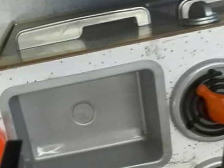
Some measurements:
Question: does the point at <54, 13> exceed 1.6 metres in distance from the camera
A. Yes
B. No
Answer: B

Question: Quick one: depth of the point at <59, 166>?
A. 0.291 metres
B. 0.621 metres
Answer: B

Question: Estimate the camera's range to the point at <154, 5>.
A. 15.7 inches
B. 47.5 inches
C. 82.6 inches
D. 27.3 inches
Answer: D

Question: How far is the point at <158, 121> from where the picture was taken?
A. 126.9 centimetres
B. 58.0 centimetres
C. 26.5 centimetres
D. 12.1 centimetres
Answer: B

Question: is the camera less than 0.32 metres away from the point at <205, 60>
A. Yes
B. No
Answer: B

